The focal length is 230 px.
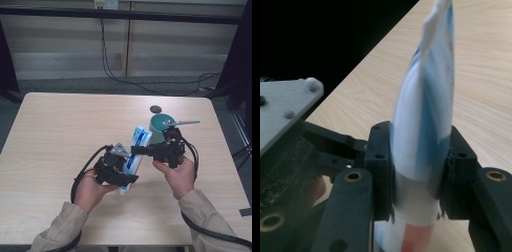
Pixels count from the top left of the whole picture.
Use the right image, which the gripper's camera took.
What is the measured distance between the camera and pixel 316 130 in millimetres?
164

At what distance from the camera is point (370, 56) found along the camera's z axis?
53.5 centimetres

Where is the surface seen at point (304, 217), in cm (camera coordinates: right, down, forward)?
(-2.2, 2.5, 6.2)

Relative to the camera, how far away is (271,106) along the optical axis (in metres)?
0.11

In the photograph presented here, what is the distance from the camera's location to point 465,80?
0.31 metres

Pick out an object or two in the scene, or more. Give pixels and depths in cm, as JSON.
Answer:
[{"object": "tube", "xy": [426, 110], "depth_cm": 6.8}]

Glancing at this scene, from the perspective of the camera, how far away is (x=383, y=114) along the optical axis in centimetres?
37.5

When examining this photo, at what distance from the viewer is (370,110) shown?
40.2cm

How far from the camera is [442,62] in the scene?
0.222 feet

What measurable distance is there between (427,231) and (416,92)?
58 mm

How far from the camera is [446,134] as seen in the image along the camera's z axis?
77mm

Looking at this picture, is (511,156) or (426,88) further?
(511,156)

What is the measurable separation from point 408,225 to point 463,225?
143 mm

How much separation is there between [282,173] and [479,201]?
0.11 metres

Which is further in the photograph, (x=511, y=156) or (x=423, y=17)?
(x=423, y=17)

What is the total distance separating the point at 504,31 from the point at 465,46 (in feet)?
0.19

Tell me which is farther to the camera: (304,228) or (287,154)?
(287,154)

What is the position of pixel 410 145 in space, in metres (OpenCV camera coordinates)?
(0.008, 0.006, 0.074)
